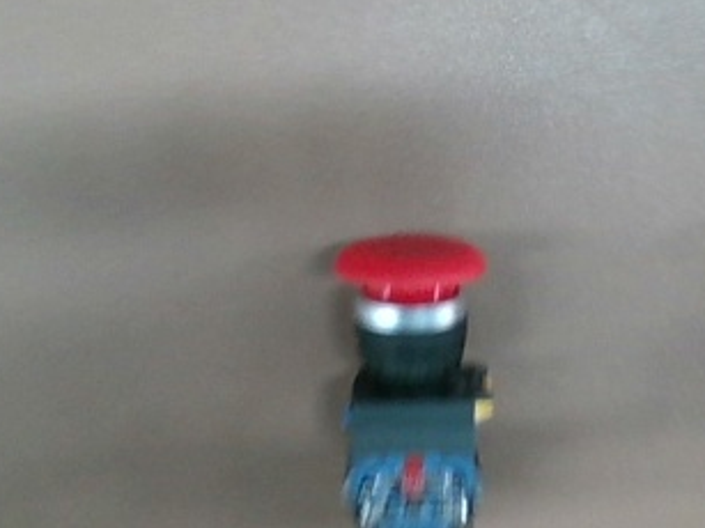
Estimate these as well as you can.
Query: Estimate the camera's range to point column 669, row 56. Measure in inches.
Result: 9.1 in.
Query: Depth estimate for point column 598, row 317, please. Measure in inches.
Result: 9.7 in.
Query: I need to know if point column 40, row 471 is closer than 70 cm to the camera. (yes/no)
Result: Yes.
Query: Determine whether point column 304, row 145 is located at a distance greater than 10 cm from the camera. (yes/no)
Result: Yes.
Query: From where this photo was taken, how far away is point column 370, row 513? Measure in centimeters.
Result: 23.3 cm.
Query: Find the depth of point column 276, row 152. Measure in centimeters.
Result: 24.4 cm.
